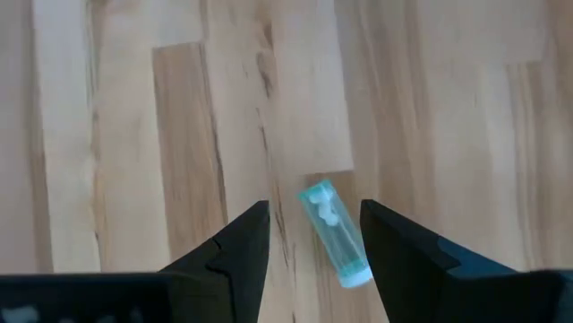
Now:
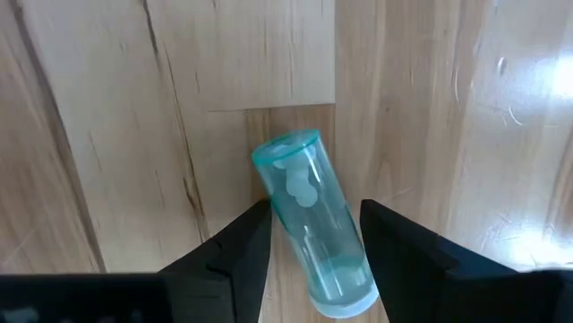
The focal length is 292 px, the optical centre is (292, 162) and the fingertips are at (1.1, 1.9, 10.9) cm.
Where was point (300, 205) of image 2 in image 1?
[327, 224]
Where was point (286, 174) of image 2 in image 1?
[318, 206]
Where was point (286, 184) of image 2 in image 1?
[318, 212]
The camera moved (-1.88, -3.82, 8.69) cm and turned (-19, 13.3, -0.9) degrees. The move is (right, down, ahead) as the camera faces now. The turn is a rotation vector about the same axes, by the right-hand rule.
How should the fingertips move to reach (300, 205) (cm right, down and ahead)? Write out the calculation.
Same point in image 1: (327, 224)
Lens distortion: small
With the camera's turn undone = (327, 224) rotated by (19, -13.3, 0.9) degrees = (258, 126)
Disparity in y = 126 - 205 = -79 px
Pixels from centre = 126 - 162 = -36 px
Depth = (focal length * move down - pixels from centre * move ahead) / disparity = (292 * (-3.82) - (-36) * 8.69) / (-79) = (-1115.44 - (-312.84)) / (-79) = -802.6 / (-79) = 10.2 cm
Right of the camera = (x - centre x) * depth / focal length = (300 - 292) * 10.2 / 292 = 0.3 cm
Down from the camera = (y - centre y) * depth / focal length = (205 - 162) * 10.2 / 292 = 1.5 cm
Offset = (right, down, depth) - fingertips = (0.3, 1.5, 10.2) - (1.1, 1.9, 10.9) = (-0.8, -0.4, -0.7) cm
Between the fingers? yes
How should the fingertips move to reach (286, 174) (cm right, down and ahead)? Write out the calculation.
Same point in image 1: (318, 206)
Lens distortion: small
With the camera's turn undone = (318, 206) rotated by (19, -13.3, 0.9) degrees = (249, 108)
Disparity in y = 108 - 174 = -66 px
Pixels from centre = 108 - 162 = -54 px
Depth = (focal length * move down - pixels from centre * move ahead) / disparity = (292 * (-3.82) - (-54) * 8.69) / (-66) = (-1115.44 - (-469.26)) / (-66) = -646.18 / (-66) = 9.8 cm
Right of the camera = (x - centre x) * depth / focal length = (286 - 292) * 9.8 / 292 = -0.2 cm
Down from the camera = (y - centre y) * depth / focal length = (174 - 162) * 9.8 / 292 = 0.4 cm
Offset = (right, down, depth) - fingertips = (-0.2, 0.4, 9.8) - (1.1, 1.9, 10.9) = (-1.3, -1.5, -1.1) cm
Between the fingers? maybe
